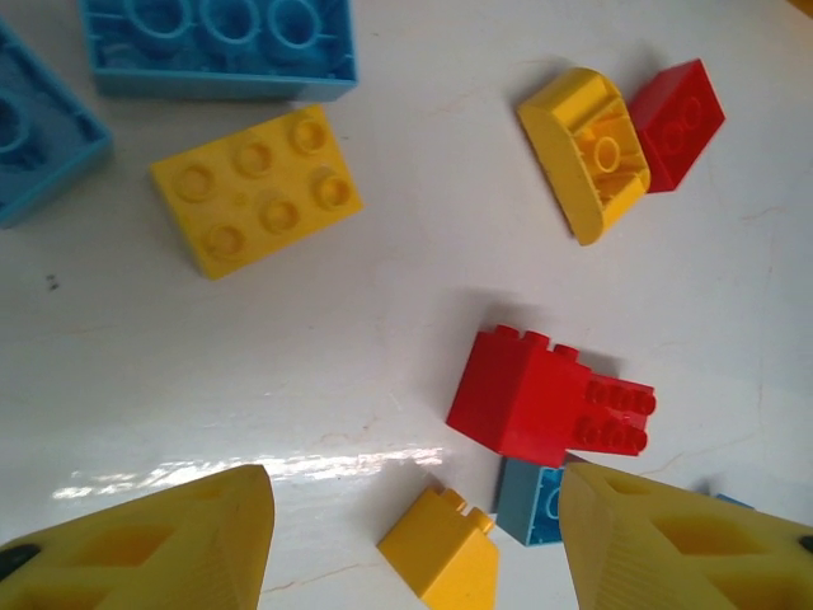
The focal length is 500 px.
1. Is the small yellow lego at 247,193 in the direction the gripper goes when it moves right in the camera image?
No
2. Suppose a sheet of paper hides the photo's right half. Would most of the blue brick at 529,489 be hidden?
Yes
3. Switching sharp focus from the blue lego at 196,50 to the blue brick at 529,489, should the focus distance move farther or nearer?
Farther
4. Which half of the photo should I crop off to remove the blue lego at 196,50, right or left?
Left
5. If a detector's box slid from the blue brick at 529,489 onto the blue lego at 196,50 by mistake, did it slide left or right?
Left
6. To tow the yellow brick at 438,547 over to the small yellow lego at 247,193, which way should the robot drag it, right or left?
Left
